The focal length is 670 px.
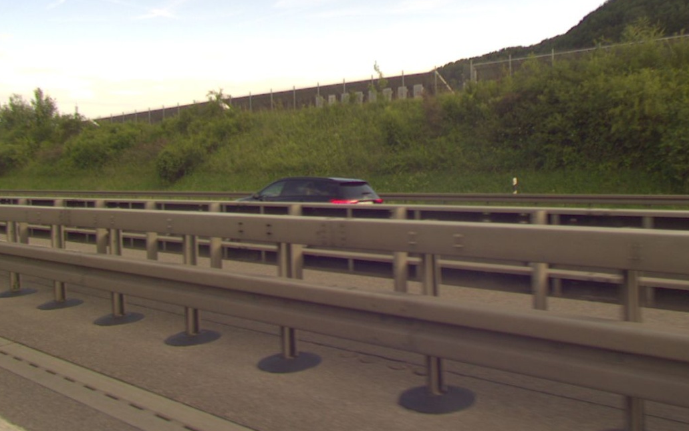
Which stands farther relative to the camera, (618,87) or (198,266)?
(618,87)

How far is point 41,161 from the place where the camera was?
6468 cm

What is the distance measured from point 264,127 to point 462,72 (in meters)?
16.6

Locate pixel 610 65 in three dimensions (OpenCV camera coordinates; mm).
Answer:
(11602, -6358, 28414)

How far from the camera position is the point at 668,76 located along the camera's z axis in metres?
26.4

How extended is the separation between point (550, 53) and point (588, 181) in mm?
10202

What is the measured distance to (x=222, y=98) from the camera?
53351 mm

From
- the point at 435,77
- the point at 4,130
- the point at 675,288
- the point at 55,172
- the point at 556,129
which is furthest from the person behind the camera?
the point at 4,130

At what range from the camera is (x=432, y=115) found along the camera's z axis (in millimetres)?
34429

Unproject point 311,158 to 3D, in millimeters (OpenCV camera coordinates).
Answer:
(-1991, -3342, 39786)

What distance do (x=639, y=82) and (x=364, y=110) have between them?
775 inches

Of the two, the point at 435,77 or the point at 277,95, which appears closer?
the point at 435,77

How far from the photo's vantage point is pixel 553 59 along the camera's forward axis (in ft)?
118

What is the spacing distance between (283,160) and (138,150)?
20401 millimetres

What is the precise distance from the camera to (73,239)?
34.0 feet

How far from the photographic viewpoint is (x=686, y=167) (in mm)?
23204

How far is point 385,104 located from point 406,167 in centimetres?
861

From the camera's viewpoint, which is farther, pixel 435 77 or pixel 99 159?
pixel 99 159

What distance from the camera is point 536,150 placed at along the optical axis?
28.5 metres

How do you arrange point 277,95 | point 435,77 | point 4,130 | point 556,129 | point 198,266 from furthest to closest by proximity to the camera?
point 4,130, point 277,95, point 435,77, point 556,129, point 198,266

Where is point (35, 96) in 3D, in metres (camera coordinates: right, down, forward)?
(-34.87, -13.14, 75.95)

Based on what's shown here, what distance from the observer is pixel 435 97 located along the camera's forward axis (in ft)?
128

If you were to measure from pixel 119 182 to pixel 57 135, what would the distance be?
21.2 metres
